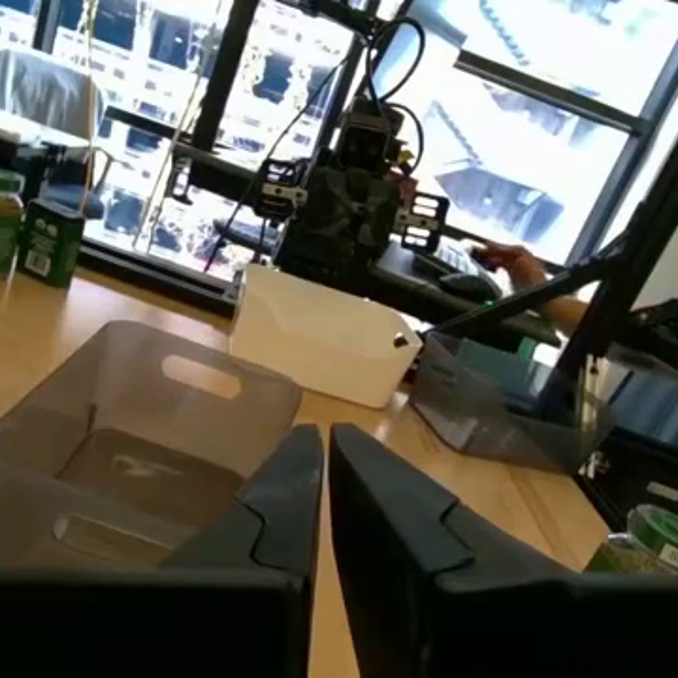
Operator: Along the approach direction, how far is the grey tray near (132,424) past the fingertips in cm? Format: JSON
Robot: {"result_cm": 30.0}
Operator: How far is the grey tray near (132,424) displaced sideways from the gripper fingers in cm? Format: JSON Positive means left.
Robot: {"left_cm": 10.9}
